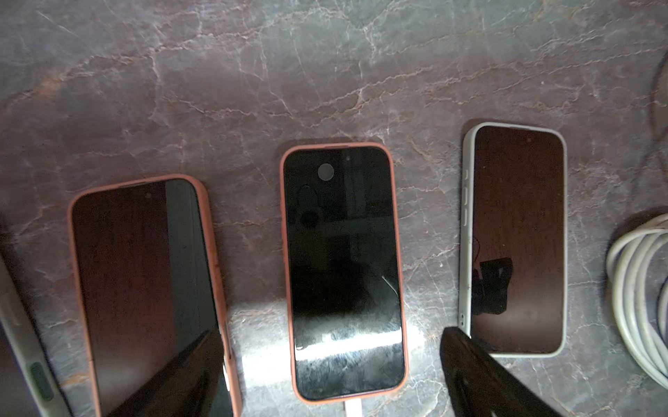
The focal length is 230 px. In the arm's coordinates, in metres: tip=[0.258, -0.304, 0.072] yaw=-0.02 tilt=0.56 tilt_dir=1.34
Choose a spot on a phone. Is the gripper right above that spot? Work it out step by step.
Phone: pixel (342, 255)
Where the gripper would land: (321, 299)
Gap right in the image ≈ 0.013 m
Gap up in the image ≈ 0.025 m
Image right, in the arm's axes = (cos(yaw), sin(yaw)) = (cos(-0.02), sin(-0.02)) = (1.000, -0.020)
Image up, in the arm's axes = (-sin(yaw), cos(yaw)) = (0.020, 1.000)
Move = gap right × image right + gap up × image up = 0.013 × (1.000, -0.020) + 0.025 × (0.020, 1.000) = (0.013, 0.025) m
Target = tip + move = (0.258, -0.304) + (0.013, 0.025) = (0.271, -0.279) m
Length of the move = √(0.013² + 0.025²) = 0.028 m
Lined up (within 0.02 m)? 0.028 ≥ 0.02, so no
